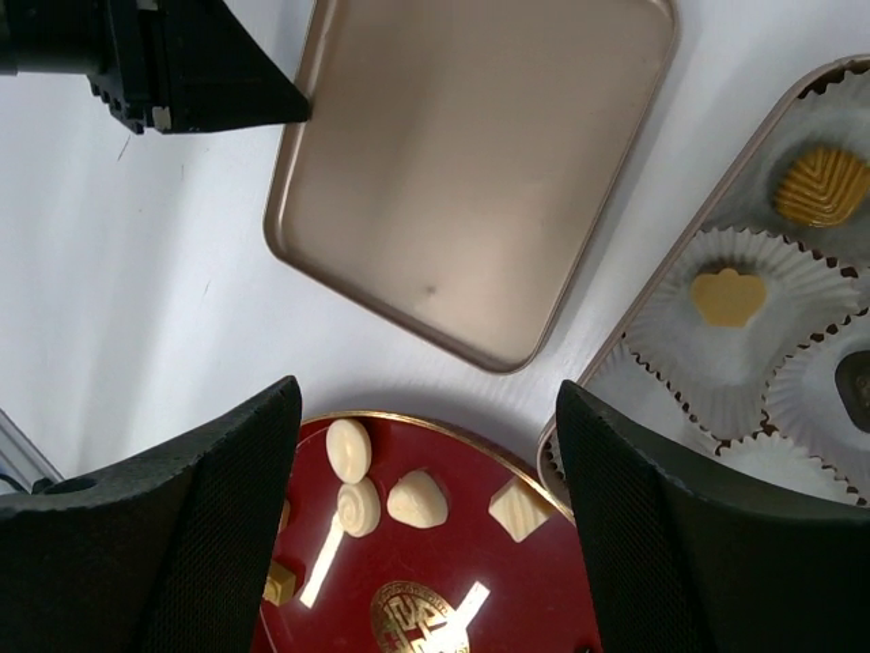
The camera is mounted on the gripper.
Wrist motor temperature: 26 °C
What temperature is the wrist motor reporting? The wrist motor is reporting 26 °C.
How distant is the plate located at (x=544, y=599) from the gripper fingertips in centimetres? 19.5 cm.
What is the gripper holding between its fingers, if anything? Nothing
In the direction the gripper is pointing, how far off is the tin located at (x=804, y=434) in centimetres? 1.6 cm.
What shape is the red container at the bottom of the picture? Round
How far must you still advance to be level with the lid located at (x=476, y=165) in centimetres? 15.0 cm.
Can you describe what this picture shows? A view past two black gripper fingers shows a white surface with an empty brownish metal tray or lid, a red round container with small cream and tan pieces, and a container of small sweets in white paper cups, with another black device at the upper left.
